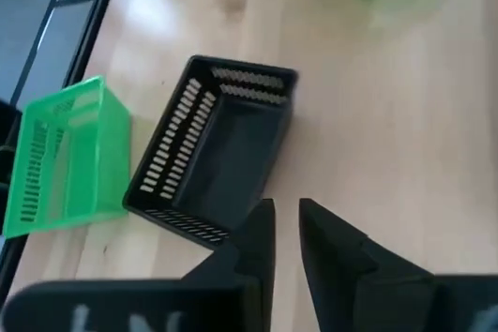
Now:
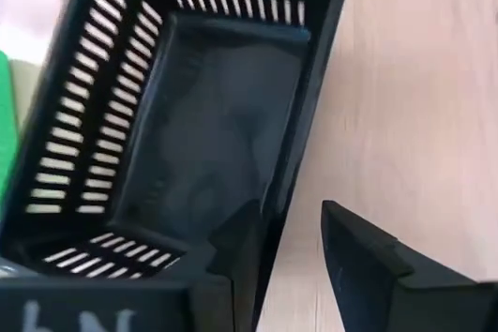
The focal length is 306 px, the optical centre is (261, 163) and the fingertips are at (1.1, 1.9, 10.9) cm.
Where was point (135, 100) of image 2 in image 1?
[196, 140]
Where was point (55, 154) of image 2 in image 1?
[156, 162]
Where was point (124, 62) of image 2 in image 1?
[192, 121]
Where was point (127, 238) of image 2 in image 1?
[181, 212]
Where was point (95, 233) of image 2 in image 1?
[166, 208]
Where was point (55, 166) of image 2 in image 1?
[155, 168]
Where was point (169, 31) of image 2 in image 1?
[218, 106]
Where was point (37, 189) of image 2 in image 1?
[146, 178]
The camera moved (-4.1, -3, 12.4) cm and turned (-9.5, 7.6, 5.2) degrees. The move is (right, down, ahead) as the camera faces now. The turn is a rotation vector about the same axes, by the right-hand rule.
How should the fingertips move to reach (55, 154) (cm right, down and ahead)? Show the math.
In image 1: (156, 162)
Lens distortion: small
Corrected for the turn = (156, 162) rotated by (9.5, -7.6, -5.2) degrees = (104, 121)
Parallax in x = 104 - 55 = 49 px
Pixels from centre = 104 - 261 = -157 px
Depth = (focal length × move right - pixels from centre × move ahead) / parallax = (306 × (-4.1) - (-157) × 12.4) / 49 = (-1254.6 - (-1946.8)) / 49 = 692.2 / 49 = 14.1 cm
Right of the camera = (x - centre x) × depth / focal length = (55 - 261) × 14.1 / 306 = -9.5 cm
Down from the camera = (y - centre y) × depth / focal length = (154 - 163) × 14.1 / 306 = -0.4 cm
From the fingertips = (right, down, depth) - fingertips = (-9.5, -0.4, 14.1) - (1.1, 1.9, 10.9) = (-10.6, -2.3, 3.2) cm
Would closing now pinch that exact spot? no
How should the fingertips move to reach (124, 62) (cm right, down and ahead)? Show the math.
In image 1: (192, 121)
Lens distortion: small, but the shift is too small to rely on once the turn is undone
Estimated depth ≈ 15.4 cm
Right of the camera = (x - centre x) × depth / focal length = (124 - 261) × 15.4 / 306 = -6.9 cm
Down from the camera = (y - centre y) × depth / focal length = (62 - 163) × 15.4 / 306 = -5.1 cm
From the fingertips = (right, down, depth) - fingertips = (-6.9, -5.1, 15.4) - (1.1, 1.9, 10.9) = (-8.0, -7.0, 4.5) cm
Would closing now pinch that exact spot? no
